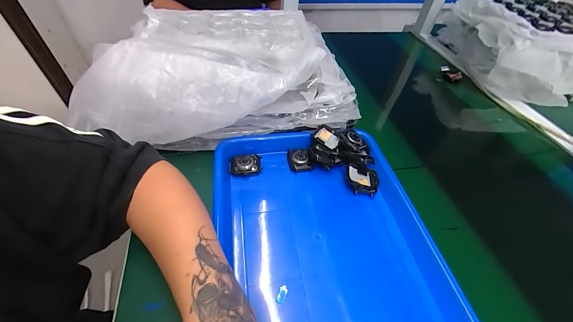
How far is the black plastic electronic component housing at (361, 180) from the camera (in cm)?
36.2
